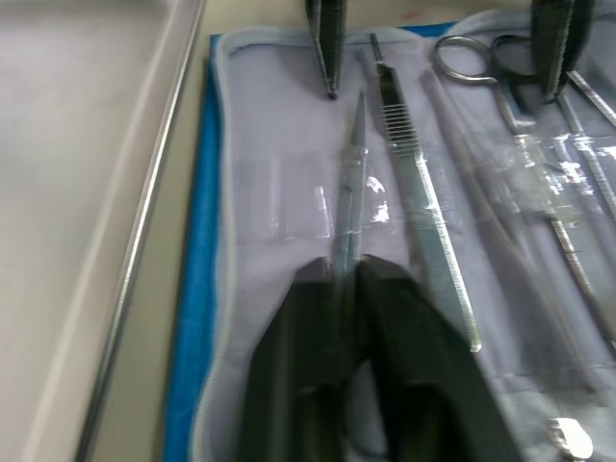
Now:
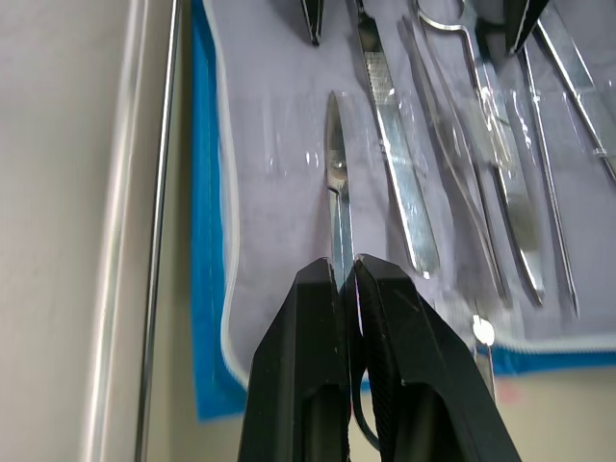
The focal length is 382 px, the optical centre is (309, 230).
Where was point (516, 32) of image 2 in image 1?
[552, 75]
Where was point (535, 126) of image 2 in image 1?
[592, 173]
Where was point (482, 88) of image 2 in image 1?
[522, 135]
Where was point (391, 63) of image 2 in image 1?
[413, 114]
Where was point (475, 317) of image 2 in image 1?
[556, 420]
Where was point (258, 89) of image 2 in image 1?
[267, 148]
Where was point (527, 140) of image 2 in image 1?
[588, 186]
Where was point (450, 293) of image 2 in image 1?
[515, 381]
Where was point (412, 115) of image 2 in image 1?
[440, 167]
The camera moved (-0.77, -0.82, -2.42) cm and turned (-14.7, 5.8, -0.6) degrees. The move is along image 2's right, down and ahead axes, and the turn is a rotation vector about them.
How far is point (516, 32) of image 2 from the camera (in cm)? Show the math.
Match in image 1: (552, 75)
Lens distortion: small
Corrected for the turn = (552, 75) rotated by (14.7, -5.8, 0.6) degrees = (534, -38)
Disparity in y = -38 − 32 = -70 px
Pixels from centre = -38 − 230 = -268 px
Depth = (focal length × move down − pixels from centre × move ahead) ÷ disparity = (382 × (-0.82) − (-268) × (-2.42)) ÷ (-70) = (-313.24 − 648.56) ÷ (-70) = -961.8 ÷ (-70) = 13.7 cm
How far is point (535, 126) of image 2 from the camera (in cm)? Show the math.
Match in image 1: (592, 173)
Lens distortion: small
Corrected for the turn = (592, 173) rotated by (14.7, -5.8, 0.6) degrees = (554, 77)
Disparity in y = 77 − 126 = -49 px
Pixels from centre = 77 − 230 = -153 px
Depth = (focal length × move down − pixels from centre × move ahead) ÷ disparity = (382 × (-0.82) − (-153) × (-2.42)) ÷ (-49) = (-313.24 − 370.26) ÷ (-49) = -683.5 ÷ (-49) = 13.9 cm
